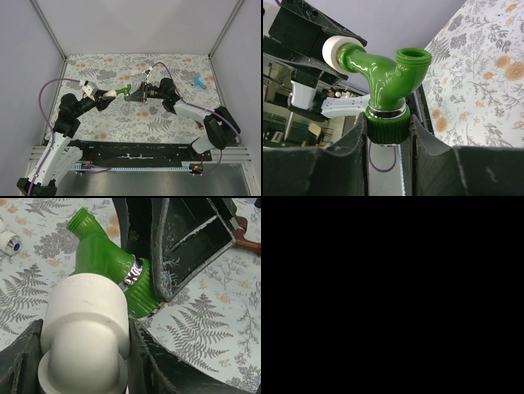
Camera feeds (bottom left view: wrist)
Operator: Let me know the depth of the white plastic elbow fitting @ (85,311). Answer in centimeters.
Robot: Roughly 11.6 centimeters from the viewpoint.
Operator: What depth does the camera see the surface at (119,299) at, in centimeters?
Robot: Around 13.3 centimeters.
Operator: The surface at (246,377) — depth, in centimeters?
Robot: About 47.8 centimeters.
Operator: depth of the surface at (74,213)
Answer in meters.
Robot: 0.639 meters from the camera.
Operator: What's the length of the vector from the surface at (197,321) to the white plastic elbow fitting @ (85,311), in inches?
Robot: Somewhere around 16.8 inches.
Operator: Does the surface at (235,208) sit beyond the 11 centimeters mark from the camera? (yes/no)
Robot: yes
